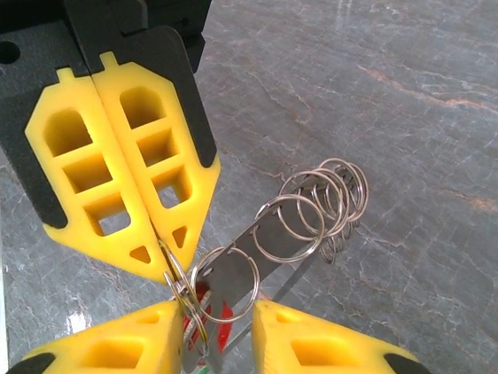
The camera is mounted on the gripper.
Prompt: how far in front of the tool tip is the flat metal strip at (244, 262), along the approach
Use m. Tell me briefly.
Response: 0.032 metres.

Prompt: Which side of the fingers is the flat metal strip at (244, 262) on, and how far over, in m? Tell me briefly.
Response: Probably 0.009 metres to the right.

